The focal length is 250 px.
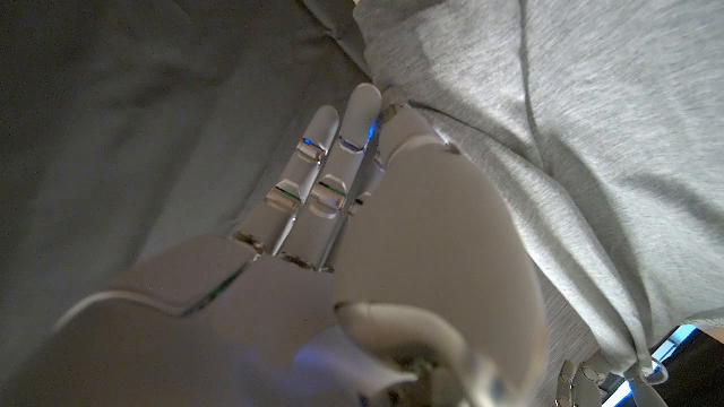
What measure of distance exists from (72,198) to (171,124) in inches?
5.39

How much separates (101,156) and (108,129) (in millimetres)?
31

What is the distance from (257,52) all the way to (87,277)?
1.152ft

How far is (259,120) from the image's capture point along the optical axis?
0.340m

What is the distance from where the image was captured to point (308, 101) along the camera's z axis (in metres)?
0.355

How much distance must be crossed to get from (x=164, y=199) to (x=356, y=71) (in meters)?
0.310

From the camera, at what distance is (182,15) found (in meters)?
0.271

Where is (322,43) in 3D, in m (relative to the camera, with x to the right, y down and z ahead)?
(-0.046, -0.205, 0.334)

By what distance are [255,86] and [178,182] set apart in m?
0.154

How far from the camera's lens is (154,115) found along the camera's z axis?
29.4 cm

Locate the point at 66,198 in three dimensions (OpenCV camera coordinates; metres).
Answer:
(-0.340, -0.012, 0.292)

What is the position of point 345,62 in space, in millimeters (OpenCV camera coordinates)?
(-17, -193, 356)

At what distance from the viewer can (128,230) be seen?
32.8 centimetres

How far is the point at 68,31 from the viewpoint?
24.4cm

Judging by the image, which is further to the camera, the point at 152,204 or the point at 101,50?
the point at 152,204

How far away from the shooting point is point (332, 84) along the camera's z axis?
0.360 meters

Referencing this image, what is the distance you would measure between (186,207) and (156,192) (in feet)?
0.118

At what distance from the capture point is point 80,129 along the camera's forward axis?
0.275 metres

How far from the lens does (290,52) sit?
12.73 inches

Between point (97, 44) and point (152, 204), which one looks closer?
point (97, 44)
